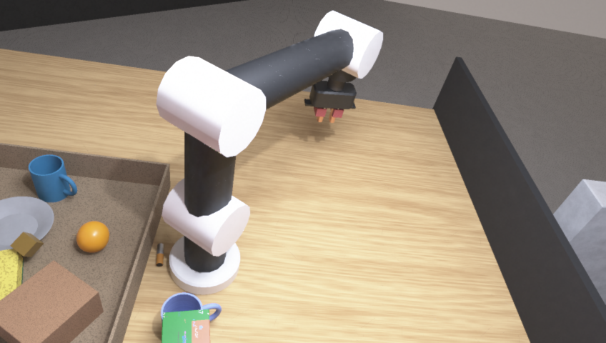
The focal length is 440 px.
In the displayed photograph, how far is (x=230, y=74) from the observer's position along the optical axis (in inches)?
25.28

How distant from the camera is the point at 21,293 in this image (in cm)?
73.7

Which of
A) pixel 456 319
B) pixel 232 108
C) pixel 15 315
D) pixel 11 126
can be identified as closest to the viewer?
pixel 232 108

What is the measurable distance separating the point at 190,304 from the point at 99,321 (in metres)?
0.166

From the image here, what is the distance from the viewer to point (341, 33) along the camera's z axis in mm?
898

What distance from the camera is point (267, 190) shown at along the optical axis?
43.85 inches

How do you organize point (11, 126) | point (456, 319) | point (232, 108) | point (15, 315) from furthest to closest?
point (11, 126), point (456, 319), point (15, 315), point (232, 108)

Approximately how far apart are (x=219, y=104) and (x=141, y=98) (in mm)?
807

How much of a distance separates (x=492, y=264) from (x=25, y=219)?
3.478 ft

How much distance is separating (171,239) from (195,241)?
0.649ft

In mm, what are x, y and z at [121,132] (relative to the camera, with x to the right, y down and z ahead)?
(-486, -105, 1176)

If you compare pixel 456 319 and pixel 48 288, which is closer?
pixel 48 288

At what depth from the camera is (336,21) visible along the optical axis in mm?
929

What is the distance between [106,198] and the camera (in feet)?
3.285

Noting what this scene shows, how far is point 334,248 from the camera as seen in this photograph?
1.016m

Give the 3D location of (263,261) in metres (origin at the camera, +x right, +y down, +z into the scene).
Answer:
(-0.086, 0.196, 0.955)

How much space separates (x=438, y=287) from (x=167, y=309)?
0.584 meters

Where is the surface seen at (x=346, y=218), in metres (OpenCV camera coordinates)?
(0.108, 0.117, 1.091)

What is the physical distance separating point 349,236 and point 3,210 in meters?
0.753

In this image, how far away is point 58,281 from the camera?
76.4cm

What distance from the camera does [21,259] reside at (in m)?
0.834

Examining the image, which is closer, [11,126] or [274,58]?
[274,58]

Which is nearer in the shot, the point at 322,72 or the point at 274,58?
the point at 274,58
